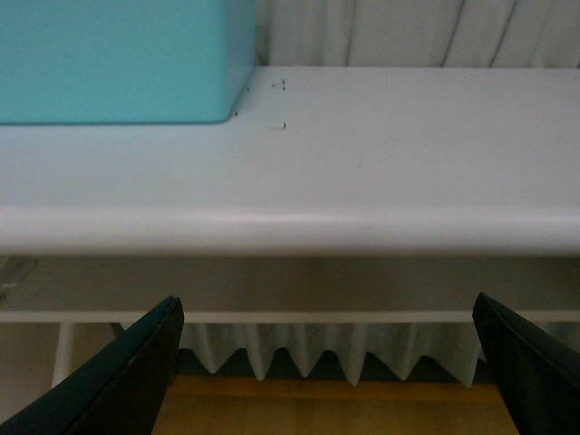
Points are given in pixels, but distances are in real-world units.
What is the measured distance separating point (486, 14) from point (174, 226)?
542mm

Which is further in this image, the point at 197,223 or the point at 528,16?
the point at 528,16

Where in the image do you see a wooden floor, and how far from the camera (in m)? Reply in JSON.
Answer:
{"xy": [335, 409], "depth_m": 0.835}

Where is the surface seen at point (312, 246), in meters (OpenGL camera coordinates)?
(0.013, -0.014, -0.212)

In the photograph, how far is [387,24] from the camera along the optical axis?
524mm

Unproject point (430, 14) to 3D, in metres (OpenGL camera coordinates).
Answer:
(0.198, 0.291, -0.502)

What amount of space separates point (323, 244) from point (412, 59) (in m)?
0.441

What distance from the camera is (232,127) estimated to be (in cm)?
33.0

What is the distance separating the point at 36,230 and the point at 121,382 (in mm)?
178

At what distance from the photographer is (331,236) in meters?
0.210

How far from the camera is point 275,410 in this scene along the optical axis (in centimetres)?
83.4

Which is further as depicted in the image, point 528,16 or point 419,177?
point 528,16

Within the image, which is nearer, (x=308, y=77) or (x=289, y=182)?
(x=289, y=182)

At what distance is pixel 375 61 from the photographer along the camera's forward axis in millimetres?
556

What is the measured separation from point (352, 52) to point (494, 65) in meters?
0.227

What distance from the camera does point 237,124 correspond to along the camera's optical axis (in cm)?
33.5

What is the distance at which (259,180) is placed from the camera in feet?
0.819

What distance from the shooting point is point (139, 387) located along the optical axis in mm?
77
